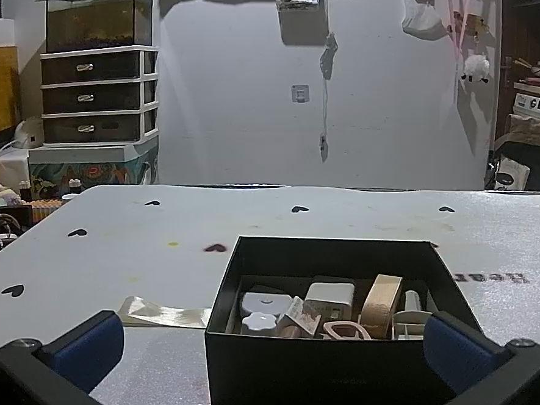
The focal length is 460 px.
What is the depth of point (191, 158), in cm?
154.2
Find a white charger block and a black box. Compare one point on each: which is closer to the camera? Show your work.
White charger block: pixel (330, 299), depth: about 42.3 cm
Black box: pixel (266, 373), depth: about 30.8 cm
Depths: 30.8 < 42.3
Closer to the camera: black box
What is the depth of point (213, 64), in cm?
144.7
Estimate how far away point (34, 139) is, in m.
1.377
